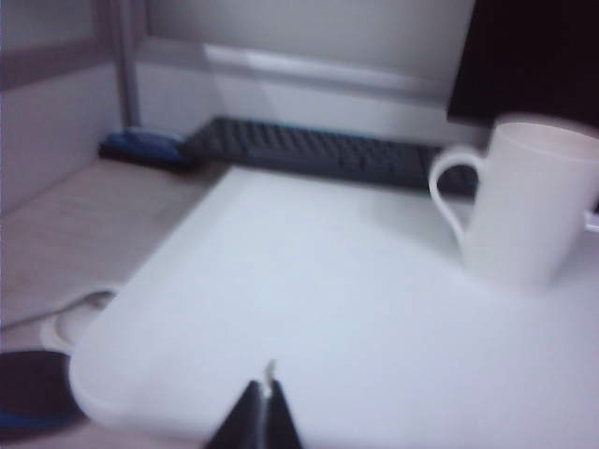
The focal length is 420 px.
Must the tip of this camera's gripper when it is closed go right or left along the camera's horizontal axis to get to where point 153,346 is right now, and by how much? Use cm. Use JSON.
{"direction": "left", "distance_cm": 8.6}

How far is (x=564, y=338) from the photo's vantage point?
303mm

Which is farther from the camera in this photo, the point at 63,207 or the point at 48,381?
the point at 63,207

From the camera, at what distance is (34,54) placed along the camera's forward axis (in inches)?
18.65

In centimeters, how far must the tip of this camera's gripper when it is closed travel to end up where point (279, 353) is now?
17.9

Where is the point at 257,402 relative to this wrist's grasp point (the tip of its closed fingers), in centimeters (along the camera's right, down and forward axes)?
(-0.1, -0.1, -0.7)

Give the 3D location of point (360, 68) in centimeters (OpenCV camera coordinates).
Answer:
(7.2, -21.3, 57.8)

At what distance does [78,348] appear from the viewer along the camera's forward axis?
0.258m

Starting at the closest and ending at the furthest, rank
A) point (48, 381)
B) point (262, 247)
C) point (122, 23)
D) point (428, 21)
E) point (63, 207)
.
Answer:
point (48, 381) < point (262, 247) < point (63, 207) < point (428, 21) < point (122, 23)

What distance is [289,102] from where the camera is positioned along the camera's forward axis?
0.612m

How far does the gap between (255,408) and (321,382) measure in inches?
6.91

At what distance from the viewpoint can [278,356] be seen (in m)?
0.265

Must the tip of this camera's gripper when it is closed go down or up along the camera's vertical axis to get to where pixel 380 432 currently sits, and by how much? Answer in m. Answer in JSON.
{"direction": "down", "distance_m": 0.073}

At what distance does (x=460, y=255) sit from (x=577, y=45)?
0.251m

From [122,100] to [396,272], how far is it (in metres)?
0.510

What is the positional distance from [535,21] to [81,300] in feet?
1.634

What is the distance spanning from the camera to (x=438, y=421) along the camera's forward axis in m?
0.236

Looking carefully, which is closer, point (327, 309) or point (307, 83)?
point (327, 309)

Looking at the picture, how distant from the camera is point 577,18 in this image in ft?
1.356

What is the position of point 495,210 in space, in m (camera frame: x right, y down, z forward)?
(0.143, -0.011, 0.325)

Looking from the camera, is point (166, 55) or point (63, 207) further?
point (166, 55)

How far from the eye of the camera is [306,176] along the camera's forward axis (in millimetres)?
508

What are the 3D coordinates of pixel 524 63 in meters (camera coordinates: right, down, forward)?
(0.225, -0.169, 0.443)

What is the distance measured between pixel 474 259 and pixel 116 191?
1.409 ft

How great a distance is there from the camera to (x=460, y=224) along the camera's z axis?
0.362 metres

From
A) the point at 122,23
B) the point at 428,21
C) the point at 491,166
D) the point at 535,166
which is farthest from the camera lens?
the point at 122,23

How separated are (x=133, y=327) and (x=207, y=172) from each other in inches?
14.42
